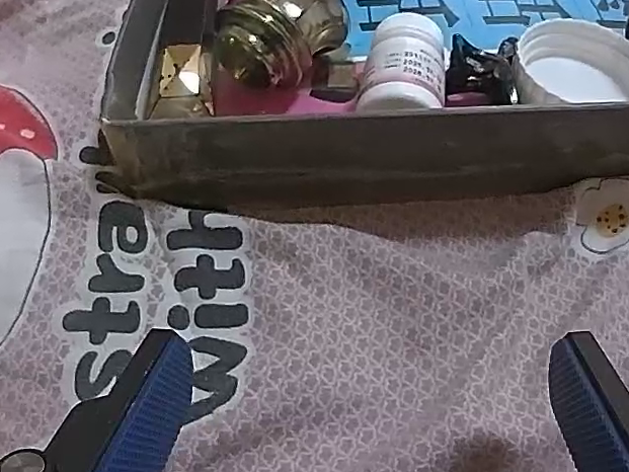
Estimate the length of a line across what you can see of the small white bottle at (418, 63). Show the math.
Physical size ≈ 2.7 cm
Edge pixels: (365, 63), (448, 63)
Apparent size = 448 - 365 = 83 px
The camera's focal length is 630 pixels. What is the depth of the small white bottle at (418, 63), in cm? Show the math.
Distance from the camera = focal length * physical size / apparent size = 630 * 2.7 / 83 = 20.5 cm
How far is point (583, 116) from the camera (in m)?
0.176
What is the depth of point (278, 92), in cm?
21.4
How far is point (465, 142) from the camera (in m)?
0.181
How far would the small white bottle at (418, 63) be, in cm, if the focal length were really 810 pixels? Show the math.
Distance from the camera = focal length * physical size / apparent size = 810 * 2.7 / 83 = 26.3 cm
